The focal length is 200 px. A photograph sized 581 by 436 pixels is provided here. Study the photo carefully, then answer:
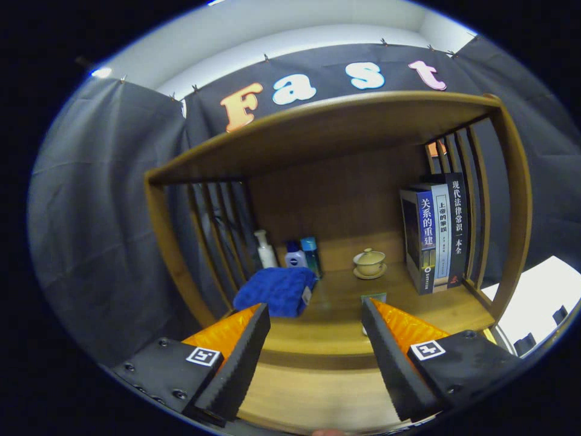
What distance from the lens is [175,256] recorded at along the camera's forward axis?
1.015 feet

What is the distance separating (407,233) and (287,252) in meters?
0.332

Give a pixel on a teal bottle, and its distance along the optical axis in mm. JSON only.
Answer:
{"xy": [310, 253], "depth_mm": 534}

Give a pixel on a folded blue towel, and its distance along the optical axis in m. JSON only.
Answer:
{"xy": [275, 289], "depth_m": 0.421}

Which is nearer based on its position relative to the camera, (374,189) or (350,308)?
(350,308)

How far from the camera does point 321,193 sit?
55.4 cm

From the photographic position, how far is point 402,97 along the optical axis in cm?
15.1

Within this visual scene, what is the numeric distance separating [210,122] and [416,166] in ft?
2.488

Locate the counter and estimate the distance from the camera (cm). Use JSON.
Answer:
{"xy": [339, 327], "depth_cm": 31.3}

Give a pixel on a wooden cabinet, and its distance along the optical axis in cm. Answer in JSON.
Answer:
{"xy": [339, 200], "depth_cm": 54.3}

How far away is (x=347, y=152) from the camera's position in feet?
1.526

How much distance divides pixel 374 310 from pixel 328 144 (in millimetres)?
334

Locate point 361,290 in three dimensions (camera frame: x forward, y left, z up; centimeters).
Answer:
(42.7, -16.8, -20.3)

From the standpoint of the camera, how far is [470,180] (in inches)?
9.84

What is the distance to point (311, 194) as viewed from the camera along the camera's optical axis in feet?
1.844

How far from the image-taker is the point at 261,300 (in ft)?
1.296

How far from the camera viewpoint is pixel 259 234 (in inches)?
22.72

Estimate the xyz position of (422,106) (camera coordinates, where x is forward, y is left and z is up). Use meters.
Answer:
(0.166, -0.155, 0.163)

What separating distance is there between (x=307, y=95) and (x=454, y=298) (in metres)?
0.748

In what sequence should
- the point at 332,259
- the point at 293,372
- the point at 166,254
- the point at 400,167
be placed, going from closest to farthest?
the point at 293,372 → the point at 166,254 → the point at 400,167 → the point at 332,259

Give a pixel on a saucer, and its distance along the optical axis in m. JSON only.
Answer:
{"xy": [369, 277], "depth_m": 0.459}

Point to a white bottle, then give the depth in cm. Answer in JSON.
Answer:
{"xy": [265, 249], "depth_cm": 58.0}
